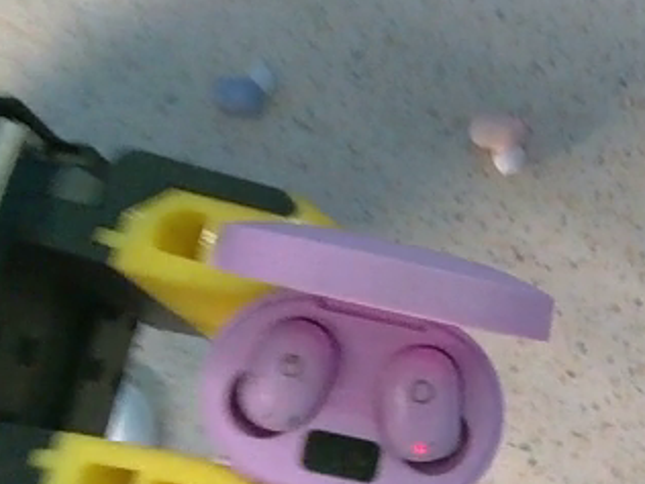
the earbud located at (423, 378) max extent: 2.1 cm.
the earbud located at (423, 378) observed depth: 14.9 cm.
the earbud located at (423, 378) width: 1.5 cm.
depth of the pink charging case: 12.0 cm.
